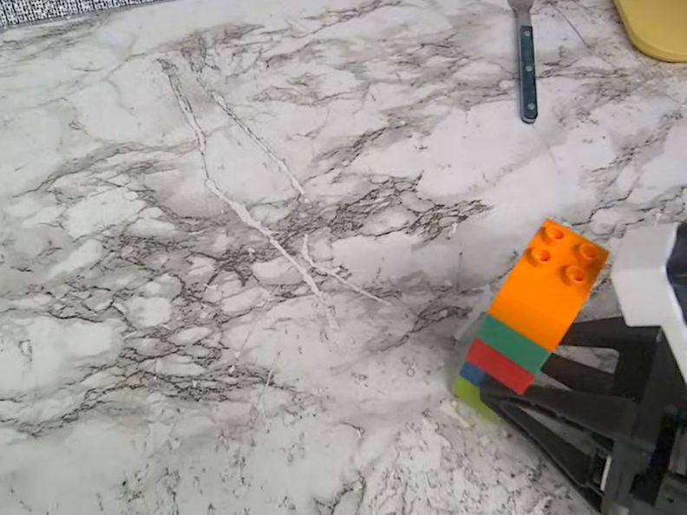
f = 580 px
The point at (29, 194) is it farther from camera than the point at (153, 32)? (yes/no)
no
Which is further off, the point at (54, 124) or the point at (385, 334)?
point at (54, 124)
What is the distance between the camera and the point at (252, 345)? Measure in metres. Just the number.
0.355
